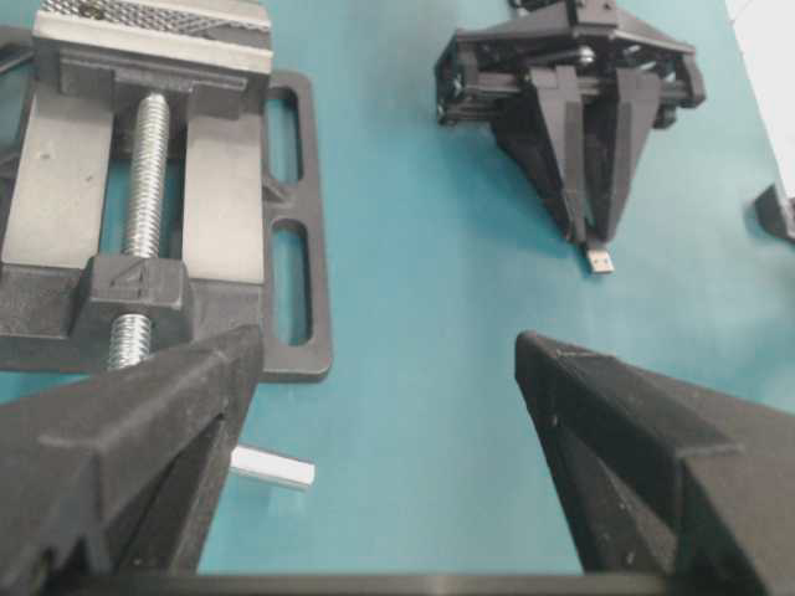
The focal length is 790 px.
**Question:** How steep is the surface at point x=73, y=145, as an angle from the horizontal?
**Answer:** 1 deg

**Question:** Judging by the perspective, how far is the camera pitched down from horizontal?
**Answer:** 51 deg

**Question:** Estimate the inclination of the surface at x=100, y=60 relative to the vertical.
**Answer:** 49 deg

